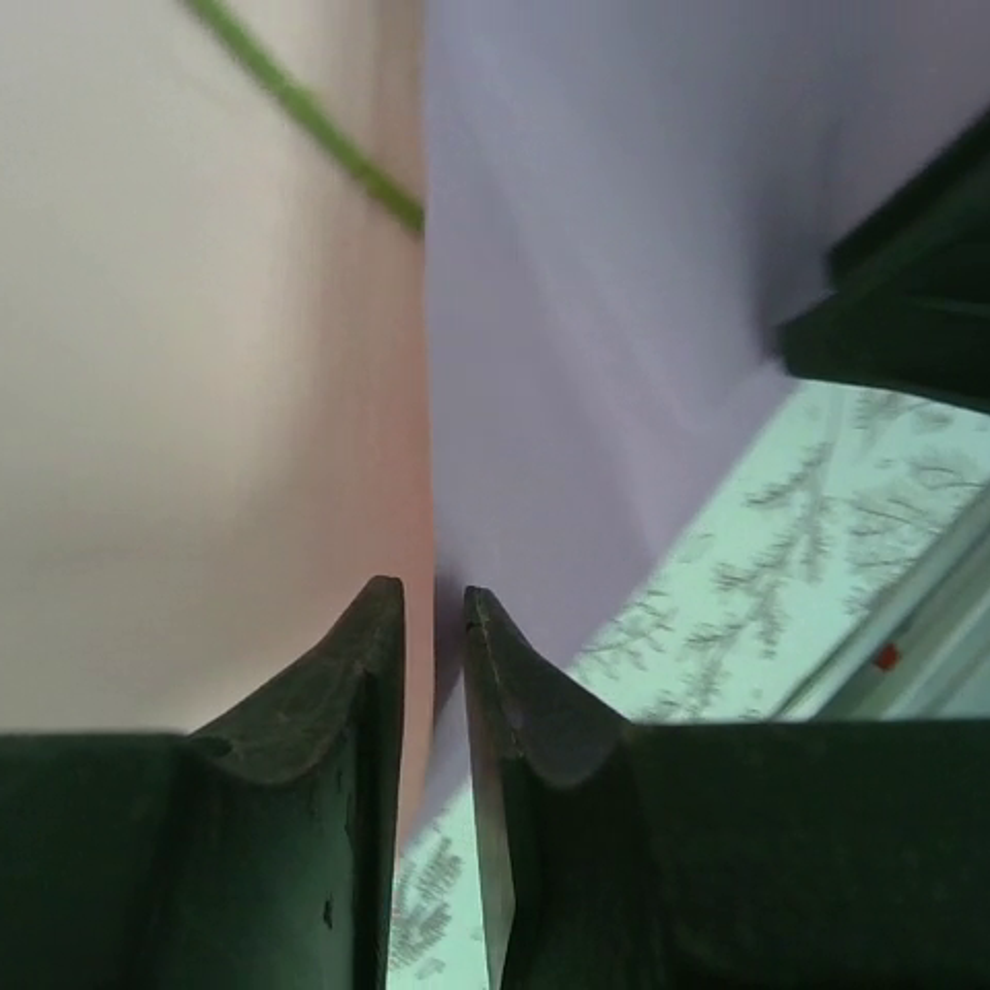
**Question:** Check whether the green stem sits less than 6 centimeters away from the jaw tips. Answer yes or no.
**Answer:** no

